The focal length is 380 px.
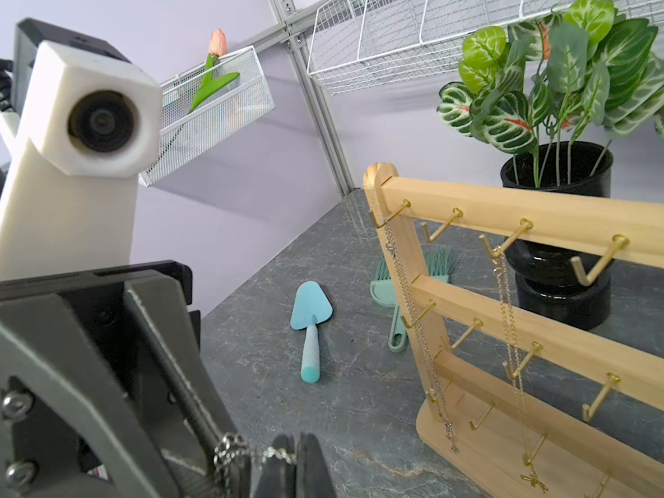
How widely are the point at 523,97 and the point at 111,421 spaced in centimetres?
41.2

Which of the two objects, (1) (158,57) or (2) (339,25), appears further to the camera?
(2) (339,25)

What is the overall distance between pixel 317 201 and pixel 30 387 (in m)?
0.863

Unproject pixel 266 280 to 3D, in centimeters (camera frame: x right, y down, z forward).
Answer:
(-13.8, 6.1, 76.5)

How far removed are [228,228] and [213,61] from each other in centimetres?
30.6

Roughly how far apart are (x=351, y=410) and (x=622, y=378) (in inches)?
11.91

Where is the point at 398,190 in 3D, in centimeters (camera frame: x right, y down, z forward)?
(4.4, -3.8, 26.7)

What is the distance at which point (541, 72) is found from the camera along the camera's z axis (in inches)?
15.69

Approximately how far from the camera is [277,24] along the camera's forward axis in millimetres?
779

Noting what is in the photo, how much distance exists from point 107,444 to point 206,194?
0.710 meters

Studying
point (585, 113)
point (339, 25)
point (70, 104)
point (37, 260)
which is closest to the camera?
point (70, 104)

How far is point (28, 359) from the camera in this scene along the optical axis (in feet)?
0.303

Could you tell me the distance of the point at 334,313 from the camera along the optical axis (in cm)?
62.0

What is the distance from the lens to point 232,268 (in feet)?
2.666

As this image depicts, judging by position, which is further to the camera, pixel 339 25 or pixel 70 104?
pixel 339 25

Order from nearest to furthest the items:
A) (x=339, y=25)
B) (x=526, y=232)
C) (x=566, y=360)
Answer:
(x=526, y=232), (x=566, y=360), (x=339, y=25)

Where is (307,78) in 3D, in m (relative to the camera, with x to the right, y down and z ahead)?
(-0.060, -0.363, 0.856)

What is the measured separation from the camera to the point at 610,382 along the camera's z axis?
0.226 meters

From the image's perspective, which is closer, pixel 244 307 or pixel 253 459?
pixel 253 459

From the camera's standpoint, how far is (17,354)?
9.3 cm

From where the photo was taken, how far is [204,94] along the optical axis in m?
0.648

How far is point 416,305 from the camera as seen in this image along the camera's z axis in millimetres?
329

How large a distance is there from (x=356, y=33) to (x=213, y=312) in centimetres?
56.8
